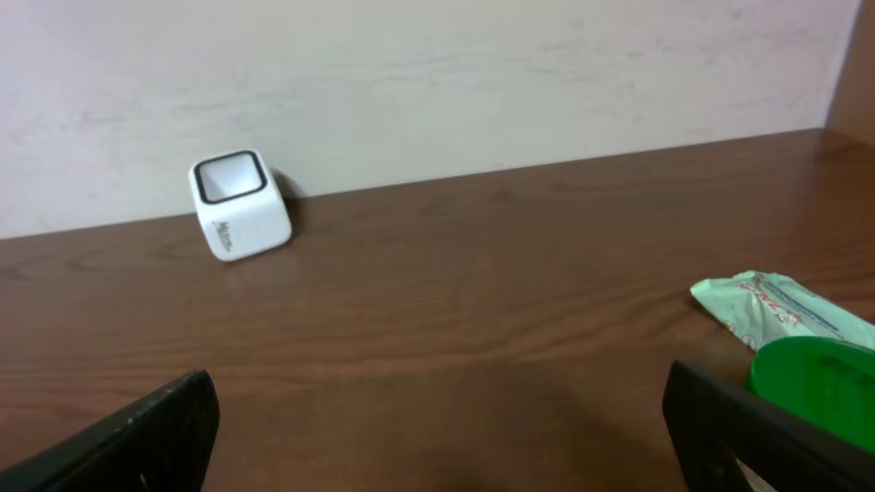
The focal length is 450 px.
Question: fingertips to the pale green packet near (767, 308), forward component along the approach axis only, in m?
Answer: Estimated 0.179 m.

Question: fingertips to the green-lidded jar near (812, 371), forward component along the approach axis only, in m?
Answer: Estimated 0.079 m.

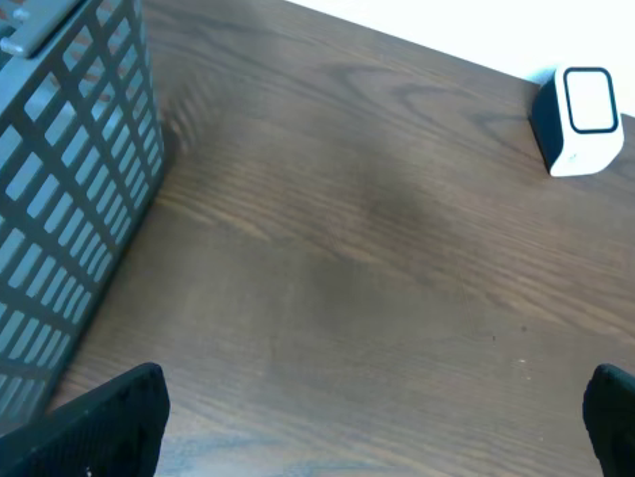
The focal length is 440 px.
Question: fingertips to the grey plastic basket near (49, 133), forward component along the approach axis only, in m?
Answer: Estimated 0.165 m.

